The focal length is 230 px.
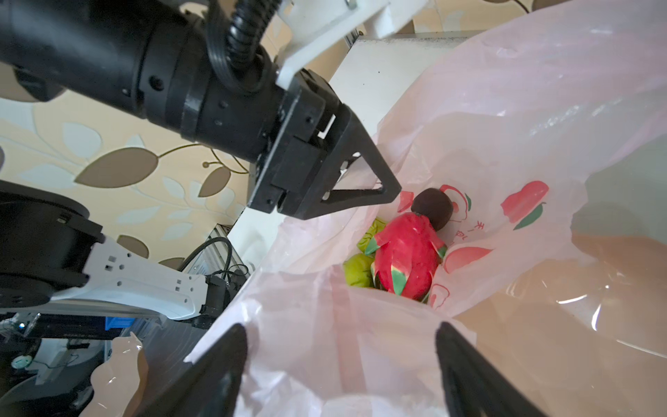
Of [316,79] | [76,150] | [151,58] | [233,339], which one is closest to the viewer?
[233,339]

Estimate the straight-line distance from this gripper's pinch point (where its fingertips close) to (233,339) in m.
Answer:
0.04

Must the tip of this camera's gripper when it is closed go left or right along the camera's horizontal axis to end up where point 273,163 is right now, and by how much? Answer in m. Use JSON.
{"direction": "left", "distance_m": 0.040}

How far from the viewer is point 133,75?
0.11 meters

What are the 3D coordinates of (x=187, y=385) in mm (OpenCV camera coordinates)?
(-42, 47, 65)

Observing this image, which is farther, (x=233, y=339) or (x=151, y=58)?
(x=151, y=58)

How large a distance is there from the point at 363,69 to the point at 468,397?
701 mm

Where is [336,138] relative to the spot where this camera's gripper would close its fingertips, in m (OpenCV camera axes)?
(-0.001, -0.089, 0.051)

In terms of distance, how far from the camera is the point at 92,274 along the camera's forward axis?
0.30 meters

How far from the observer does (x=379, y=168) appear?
170 millimetres

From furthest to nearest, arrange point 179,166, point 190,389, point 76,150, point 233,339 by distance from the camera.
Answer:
point 179,166
point 76,150
point 233,339
point 190,389

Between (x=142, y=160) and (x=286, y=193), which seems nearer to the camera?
(x=286, y=193)

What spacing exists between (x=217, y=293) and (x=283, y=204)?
406mm

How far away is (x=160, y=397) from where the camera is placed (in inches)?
2.42

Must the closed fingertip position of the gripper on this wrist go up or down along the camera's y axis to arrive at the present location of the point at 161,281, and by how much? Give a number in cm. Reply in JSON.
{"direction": "down", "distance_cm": 6.6}

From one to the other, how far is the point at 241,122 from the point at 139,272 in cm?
35.0

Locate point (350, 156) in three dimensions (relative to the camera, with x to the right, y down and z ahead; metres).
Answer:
(0.009, -0.031, 0.158)

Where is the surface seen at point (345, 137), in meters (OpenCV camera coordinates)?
(0.006, -0.041, 0.150)

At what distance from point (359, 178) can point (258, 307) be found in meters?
0.11

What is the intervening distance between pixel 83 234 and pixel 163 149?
0.37m

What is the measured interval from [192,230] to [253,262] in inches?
11.19

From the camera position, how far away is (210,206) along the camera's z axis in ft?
2.41

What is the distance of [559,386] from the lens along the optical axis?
0.827 feet

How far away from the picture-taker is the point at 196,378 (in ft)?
0.22

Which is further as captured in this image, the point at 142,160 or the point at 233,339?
the point at 142,160

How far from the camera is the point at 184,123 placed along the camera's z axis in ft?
0.42

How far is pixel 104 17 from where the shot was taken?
10.3cm
